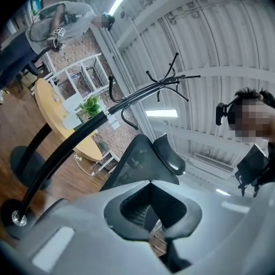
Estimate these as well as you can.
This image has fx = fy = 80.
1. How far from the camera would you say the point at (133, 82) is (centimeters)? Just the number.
242.7
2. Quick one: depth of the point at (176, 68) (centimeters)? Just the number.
136.5
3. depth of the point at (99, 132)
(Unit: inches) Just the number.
99.6
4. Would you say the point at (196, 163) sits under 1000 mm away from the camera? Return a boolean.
false
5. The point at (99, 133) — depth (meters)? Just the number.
2.534
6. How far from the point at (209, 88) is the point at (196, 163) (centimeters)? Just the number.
239.2
